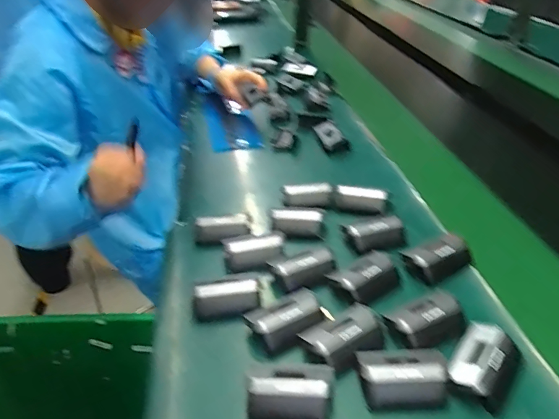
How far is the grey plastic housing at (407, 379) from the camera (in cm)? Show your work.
Edge pixels: (361, 381), (447, 377)
Physical size ≈ 7.5 cm
Size in pixels = √((447 - 361)² + (381 - 377)²) = 86 px
Focal length ≈ 450 px
Depth = focal length × physical size / size in pixels = 450 × 7.5 / 86 = 39.2 cm
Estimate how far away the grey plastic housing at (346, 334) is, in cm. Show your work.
Edge pixels: (308, 357), (378, 320)
Physical size ≈ 7.4 cm
Size in pixels = √((378 - 308)² + (357 - 320)²) = 79 px
Depth = focal length × physical size / size in pixels = 450 × 7.4 / 79 = 42.2 cm
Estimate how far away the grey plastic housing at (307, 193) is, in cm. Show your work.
Edge pixels: (283, 197), (332, 194)
Physical size ≈ 7.0 cm
Size in pixels = √((332 - 283)² + (197 - 194)²) = 49 px
Depth = focal length × physical size / size in pixels = 450 × 7.0 / 49 = 64.3 cm
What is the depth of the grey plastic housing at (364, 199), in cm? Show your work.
Edge pixels: (334, 197), (387, 202)
Physical size ≈ 7.3 cm
Size in pixels = √((387 - 334)² + (202 - 197)²) = 53 px
Depth = focal length × physical size / size in pixels = 450 × 7.3 / 53 = 62.0 cm
